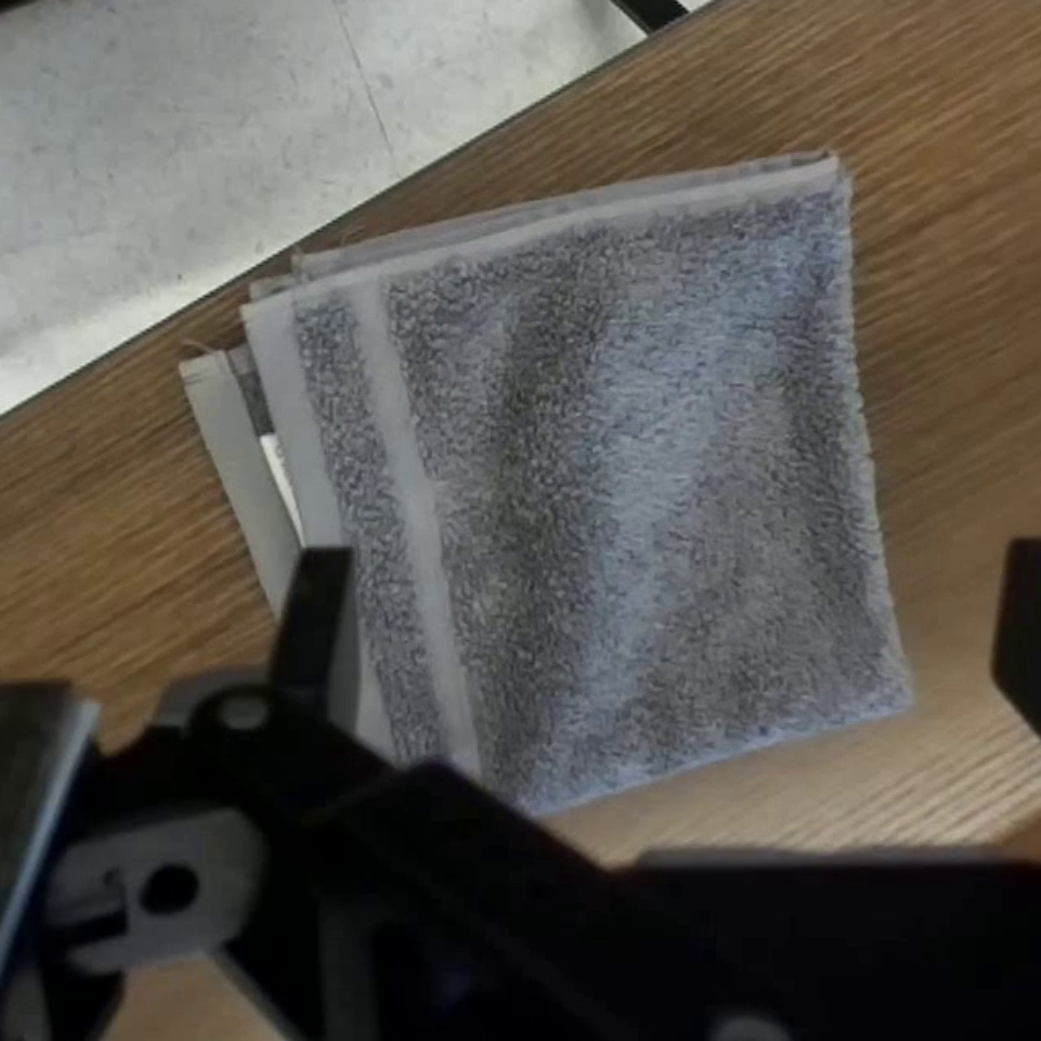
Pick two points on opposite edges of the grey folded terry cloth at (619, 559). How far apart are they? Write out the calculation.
Real size: about 19.3 cm
Opposite edges: (534, 203), (671, 775)
Size in the image = sqrt((671 - 534)^2 + (775 - 203)^2) = 588 px
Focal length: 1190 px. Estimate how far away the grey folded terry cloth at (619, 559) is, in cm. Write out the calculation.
Distance = focal length * real size / size in the image = 1190 * 19.3 / 588 = 39.1 cm
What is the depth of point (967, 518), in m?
0.394
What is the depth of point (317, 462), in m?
0.354
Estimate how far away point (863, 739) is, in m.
0.409
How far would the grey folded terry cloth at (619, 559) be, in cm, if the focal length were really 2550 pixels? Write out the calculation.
Distance = focal length * real size / size in the image = 2550 * 19.3 / 588 = 83.7 cm
